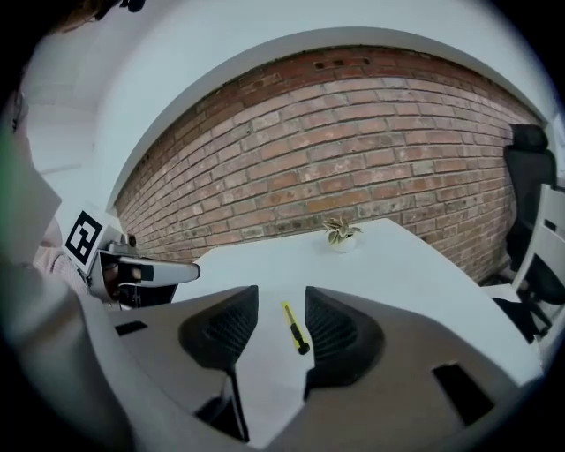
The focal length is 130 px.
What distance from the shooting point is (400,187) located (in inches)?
14.95

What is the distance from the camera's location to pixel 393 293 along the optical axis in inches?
6.35

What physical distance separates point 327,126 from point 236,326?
533mm

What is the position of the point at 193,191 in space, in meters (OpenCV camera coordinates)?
(-0.445, -0.161, 0.575)

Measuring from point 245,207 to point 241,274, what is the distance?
28.1cm

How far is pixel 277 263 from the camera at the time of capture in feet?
1.184

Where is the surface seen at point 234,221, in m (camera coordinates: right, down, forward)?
(-0.219, -0.012, 0.569)

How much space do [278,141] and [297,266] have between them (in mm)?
418

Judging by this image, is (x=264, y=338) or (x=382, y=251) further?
(x=382, y=251)

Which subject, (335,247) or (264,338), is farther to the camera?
(335,247)

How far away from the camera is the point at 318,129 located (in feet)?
1.284

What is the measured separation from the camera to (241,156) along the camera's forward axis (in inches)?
18.76

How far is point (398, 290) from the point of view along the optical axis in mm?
162

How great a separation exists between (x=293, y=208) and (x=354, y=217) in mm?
227

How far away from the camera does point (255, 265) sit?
37.9 centimetres

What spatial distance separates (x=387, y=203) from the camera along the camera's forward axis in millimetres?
407

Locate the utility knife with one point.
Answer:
[293,329]

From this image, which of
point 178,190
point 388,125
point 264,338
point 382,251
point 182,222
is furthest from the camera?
point 182,222
